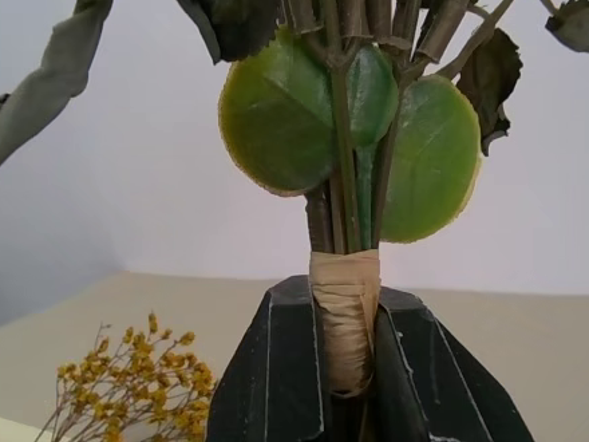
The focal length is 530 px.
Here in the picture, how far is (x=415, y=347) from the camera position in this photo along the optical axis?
0.073 meters

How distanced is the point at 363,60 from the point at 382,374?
0.157ft

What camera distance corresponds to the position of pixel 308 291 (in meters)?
0.088

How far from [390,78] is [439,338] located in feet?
0.134

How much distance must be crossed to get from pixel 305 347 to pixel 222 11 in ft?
0.159

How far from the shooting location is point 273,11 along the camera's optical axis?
0.079 metres

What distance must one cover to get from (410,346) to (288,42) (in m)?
0.049

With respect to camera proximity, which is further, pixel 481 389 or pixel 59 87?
pixel 59 87

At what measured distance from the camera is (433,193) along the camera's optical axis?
0.090 meters

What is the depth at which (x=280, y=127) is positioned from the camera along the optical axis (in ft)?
0.274

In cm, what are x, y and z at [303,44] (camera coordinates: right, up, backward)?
(0.1, 2.7, -8.2)

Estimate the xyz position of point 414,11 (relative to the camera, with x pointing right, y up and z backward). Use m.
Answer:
(0.019, 0.033, -0.084)

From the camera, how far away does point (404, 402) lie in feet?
0.214

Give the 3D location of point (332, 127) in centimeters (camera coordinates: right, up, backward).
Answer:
(0.6, 1.4, -8.3)

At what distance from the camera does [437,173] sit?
0.090 meters

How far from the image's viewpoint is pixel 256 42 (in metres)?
0.079

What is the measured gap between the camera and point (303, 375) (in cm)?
6.6

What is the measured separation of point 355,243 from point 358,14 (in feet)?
0.115
